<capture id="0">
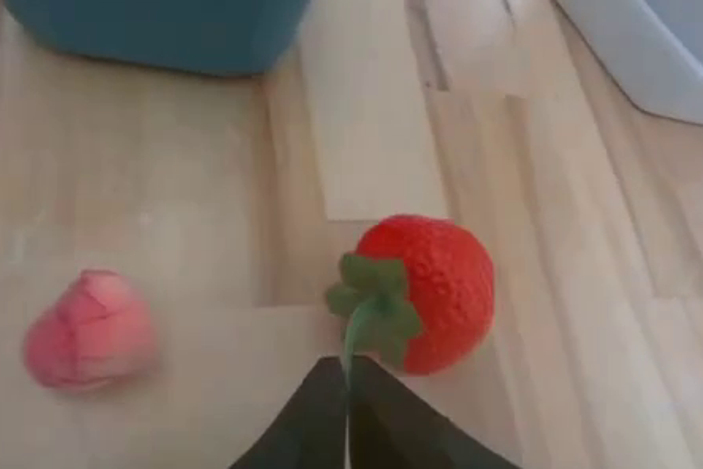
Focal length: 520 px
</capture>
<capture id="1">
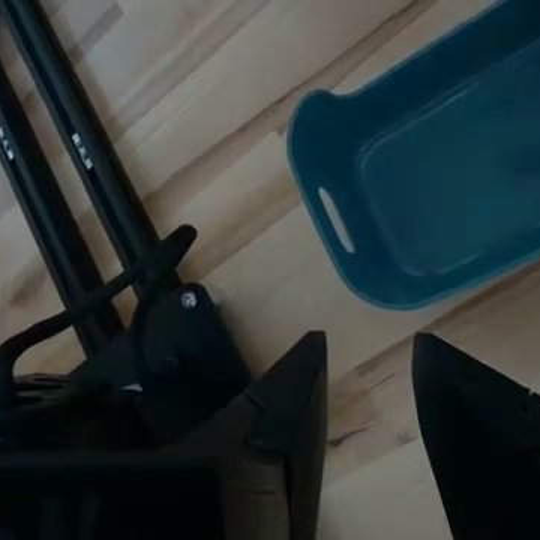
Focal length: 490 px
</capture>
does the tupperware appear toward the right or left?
right

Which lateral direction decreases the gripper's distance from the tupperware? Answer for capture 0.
left

